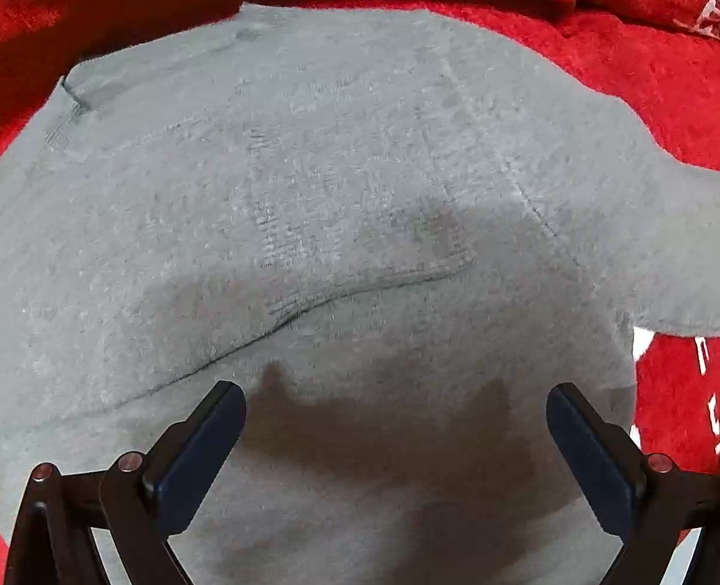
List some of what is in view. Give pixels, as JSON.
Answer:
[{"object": "grey knitted garment", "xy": [297, 206]}, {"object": "red bedcover", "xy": [682, 111]}]

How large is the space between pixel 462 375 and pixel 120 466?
0.393 ft

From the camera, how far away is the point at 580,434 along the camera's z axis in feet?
0.27

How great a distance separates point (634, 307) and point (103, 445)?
0.25 meters

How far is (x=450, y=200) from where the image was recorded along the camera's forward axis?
0.14 meters

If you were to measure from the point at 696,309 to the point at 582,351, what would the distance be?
84mm

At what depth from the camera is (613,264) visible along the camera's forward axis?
142mm

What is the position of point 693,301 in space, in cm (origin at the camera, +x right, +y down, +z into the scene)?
(17.6, 0.8, 13.4)

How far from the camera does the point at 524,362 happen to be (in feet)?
0.45

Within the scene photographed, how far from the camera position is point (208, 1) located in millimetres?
152

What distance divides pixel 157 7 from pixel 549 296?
10.55 inches

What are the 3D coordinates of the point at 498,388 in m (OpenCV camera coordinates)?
(0.054, 0.039, 0.134)

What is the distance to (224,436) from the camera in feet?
0.33

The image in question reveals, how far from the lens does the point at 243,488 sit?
123mm

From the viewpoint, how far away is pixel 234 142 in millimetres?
138
